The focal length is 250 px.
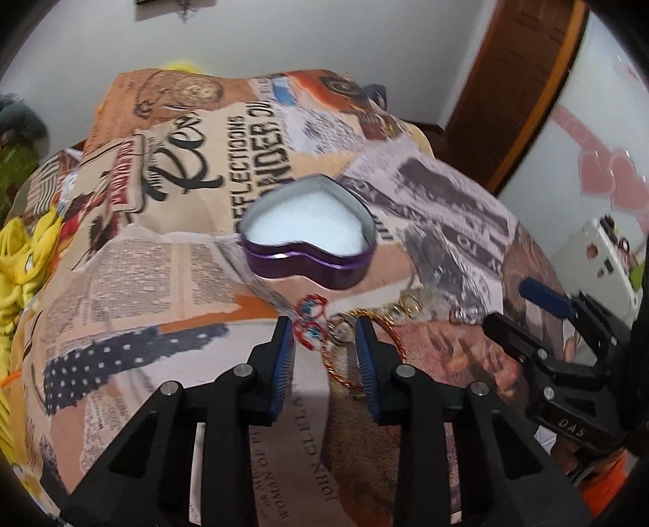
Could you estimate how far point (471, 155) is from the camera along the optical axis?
1.65 metres

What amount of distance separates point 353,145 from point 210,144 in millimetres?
203

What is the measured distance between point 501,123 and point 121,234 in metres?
2.10

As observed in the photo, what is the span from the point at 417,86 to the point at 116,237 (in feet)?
6.75

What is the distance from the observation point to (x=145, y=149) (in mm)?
289

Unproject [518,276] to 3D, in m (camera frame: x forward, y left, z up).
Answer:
(0.208, -0.208, -0.016)

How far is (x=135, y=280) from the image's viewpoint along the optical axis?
12.9 centimetres

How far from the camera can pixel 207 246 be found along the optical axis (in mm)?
180

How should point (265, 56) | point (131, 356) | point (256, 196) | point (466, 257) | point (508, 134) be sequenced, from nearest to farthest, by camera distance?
point (131, 356) → point (466, 257) → point (256, 196) → point (265, 56) → point (508, 134)

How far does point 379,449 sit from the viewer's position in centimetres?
10.5

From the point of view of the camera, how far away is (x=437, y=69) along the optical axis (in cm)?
134.5

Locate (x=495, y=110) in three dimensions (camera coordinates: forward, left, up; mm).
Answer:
(1282, -1273, 1129)

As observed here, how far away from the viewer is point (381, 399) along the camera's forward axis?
0.216ft

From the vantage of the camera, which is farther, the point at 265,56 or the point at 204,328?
the point at 265,56

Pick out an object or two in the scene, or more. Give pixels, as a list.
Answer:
- purple heart-shaped tin [310,239]

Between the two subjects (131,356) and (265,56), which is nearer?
(131,356)

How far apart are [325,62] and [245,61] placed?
47.0 cm

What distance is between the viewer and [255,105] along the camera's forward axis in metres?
0.32
